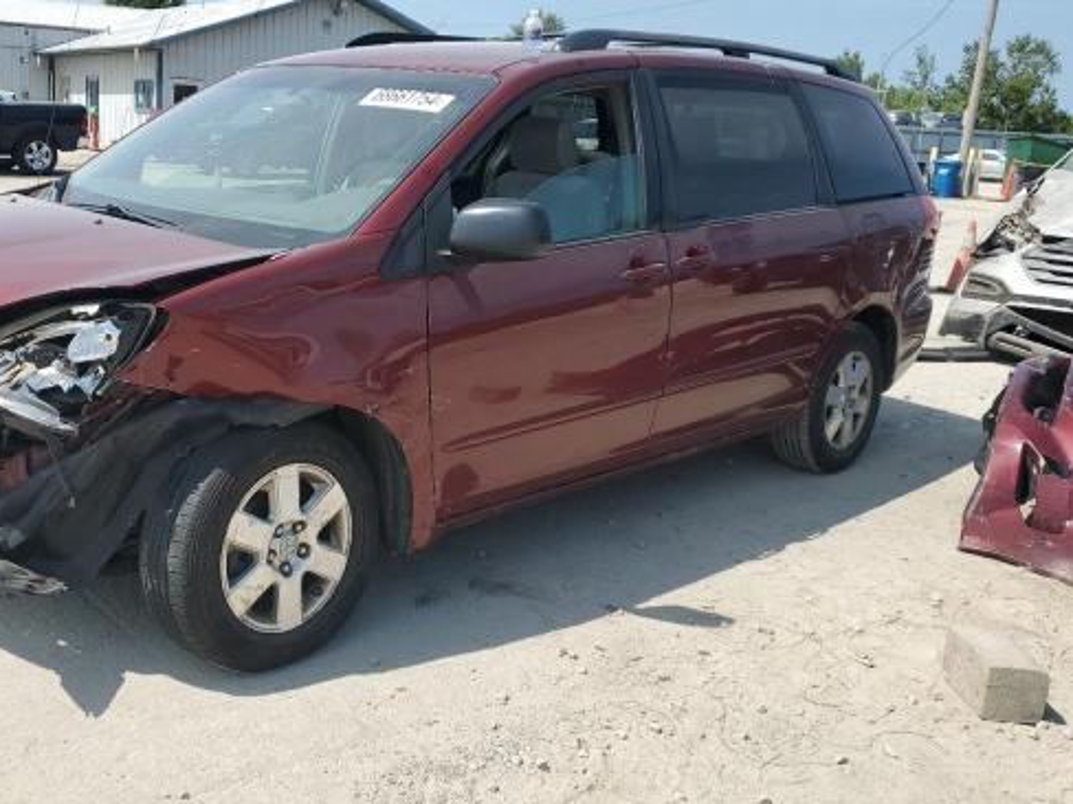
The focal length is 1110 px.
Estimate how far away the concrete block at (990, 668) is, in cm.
329.3
